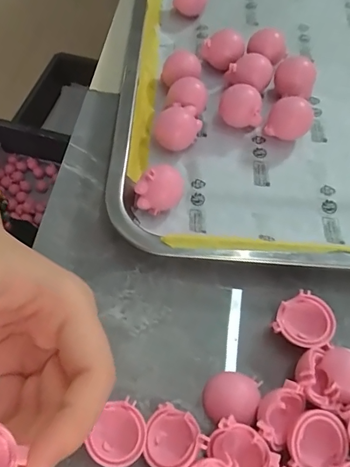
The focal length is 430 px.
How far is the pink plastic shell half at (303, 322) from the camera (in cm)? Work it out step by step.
Endpoints: (280, 304), (332, 338)
Physical span ≈ 3.4 cm
Apparent span = √((332 − 280)² + (338 − 304)²) = 62 px
Distance from the camera = focal length × physical span ÷ apparent span = 430 × 3.4 ÷ 62 = 23.6 cm
